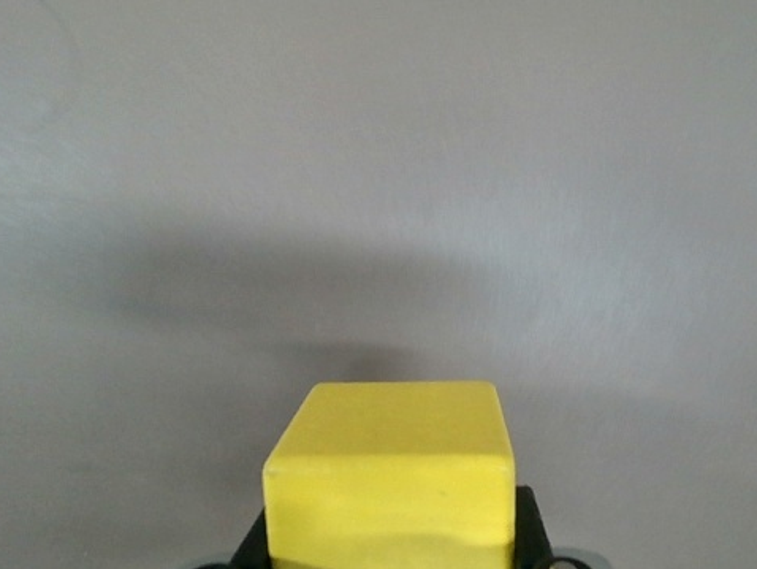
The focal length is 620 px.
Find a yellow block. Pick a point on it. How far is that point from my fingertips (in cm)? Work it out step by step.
Where the fingertips would meet: pixel (402, 517), depth: about 16.4 cm
Yellow block: pixel (391, 477), depth: about 12.3 cm
Ahead = object depth - fingertip depth = 12.3 - 16.4 = -4.1 cm
Right of the fingertips: about 0.1 cm
Down from the fingertips: about -2.3 cm
Total distance = sqrt(ahead^2 + right^2 + down^2) = sqrt((-4.1)^2 + 0.1^2 + (-2.3)^2) = 4.7 cm
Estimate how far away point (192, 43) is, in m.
0.237
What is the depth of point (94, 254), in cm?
23.7
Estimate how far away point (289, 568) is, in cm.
12.4
